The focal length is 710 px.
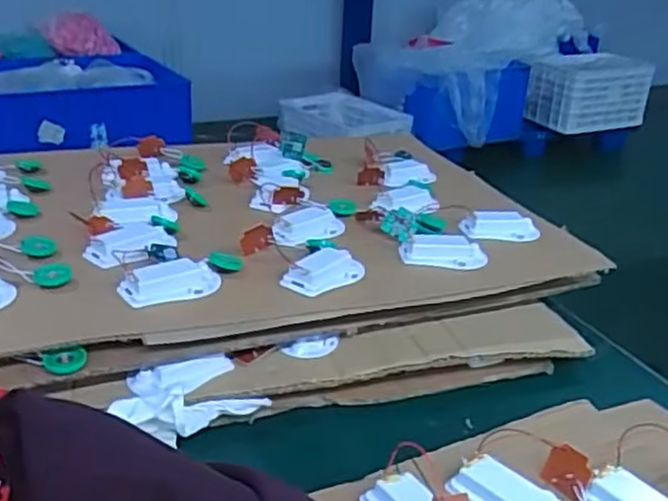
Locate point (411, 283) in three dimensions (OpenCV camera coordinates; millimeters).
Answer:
(63, 27, 581)

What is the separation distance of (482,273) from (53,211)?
409 mm

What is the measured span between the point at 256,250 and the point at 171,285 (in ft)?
0.32

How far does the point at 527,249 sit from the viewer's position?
702 mm

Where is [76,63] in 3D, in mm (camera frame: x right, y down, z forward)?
(-859, -625, 2372)

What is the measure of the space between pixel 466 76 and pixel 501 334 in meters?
2.24

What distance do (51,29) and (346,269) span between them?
7.586 feet

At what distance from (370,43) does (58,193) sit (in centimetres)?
227.7

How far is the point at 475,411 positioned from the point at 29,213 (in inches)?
17.59

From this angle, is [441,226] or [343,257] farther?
[441,226]

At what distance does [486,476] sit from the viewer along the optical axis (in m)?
0.44

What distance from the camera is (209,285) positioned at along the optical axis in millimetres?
562

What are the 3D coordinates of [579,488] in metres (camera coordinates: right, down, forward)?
(0.153, 0.148, 0.438)

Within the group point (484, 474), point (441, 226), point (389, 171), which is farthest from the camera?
point (389, 171)

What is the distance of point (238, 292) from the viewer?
1.868 feet

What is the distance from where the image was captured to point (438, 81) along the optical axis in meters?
2.70

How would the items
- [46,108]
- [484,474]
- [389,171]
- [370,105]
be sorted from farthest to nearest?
[370,105] > [46,108] > [389,171] > [484,474]

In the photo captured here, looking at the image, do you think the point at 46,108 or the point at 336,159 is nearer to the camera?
the point at 336,159

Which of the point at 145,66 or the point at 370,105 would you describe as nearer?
the point at 145,66

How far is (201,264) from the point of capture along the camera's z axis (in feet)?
1.87

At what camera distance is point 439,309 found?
0.60 m

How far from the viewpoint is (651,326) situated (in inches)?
79.01

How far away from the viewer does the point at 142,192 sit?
69.1cm
